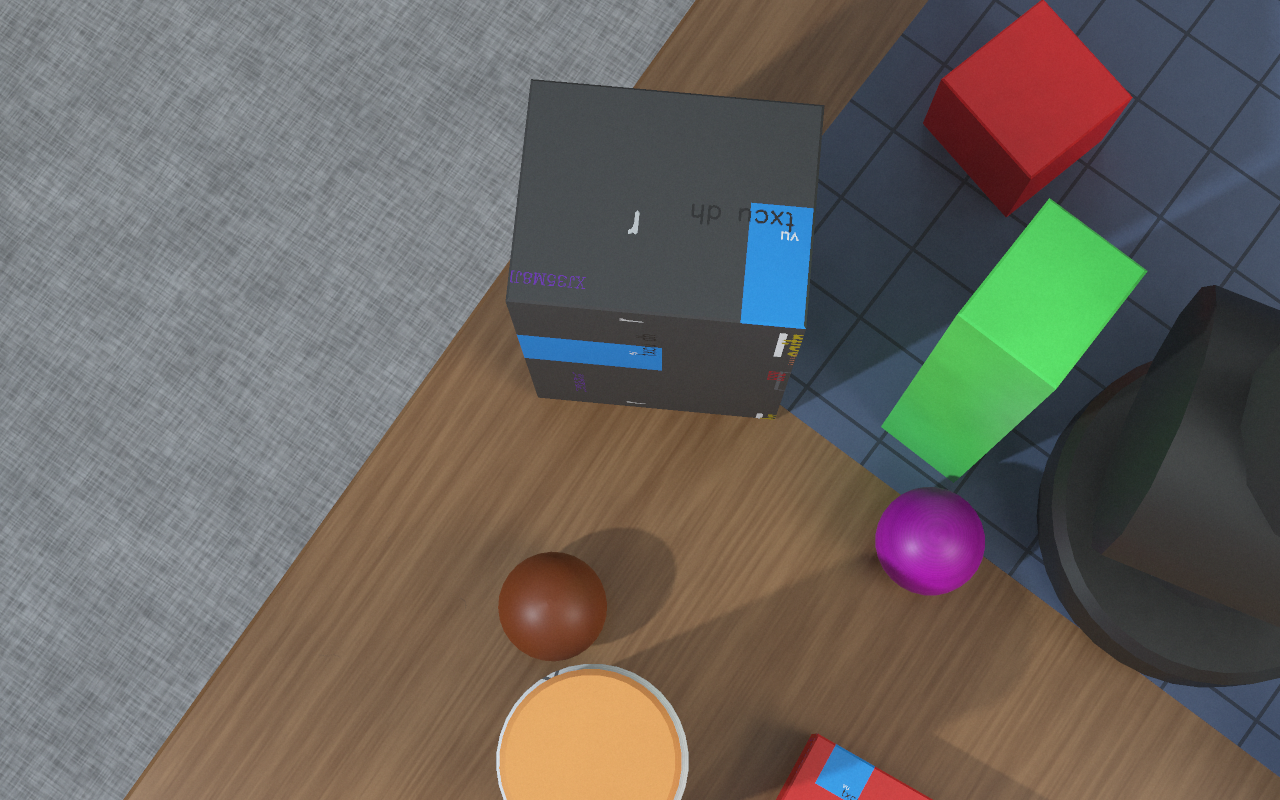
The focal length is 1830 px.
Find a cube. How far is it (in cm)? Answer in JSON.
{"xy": [1025, 107], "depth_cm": 67.4}
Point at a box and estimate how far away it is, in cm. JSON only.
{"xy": [663, 246], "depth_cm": 55.8}
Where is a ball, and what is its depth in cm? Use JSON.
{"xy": [930, 541], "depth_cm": 65.5}
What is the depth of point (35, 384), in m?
1.541
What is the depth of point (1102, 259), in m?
0.525
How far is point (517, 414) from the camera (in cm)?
70.6
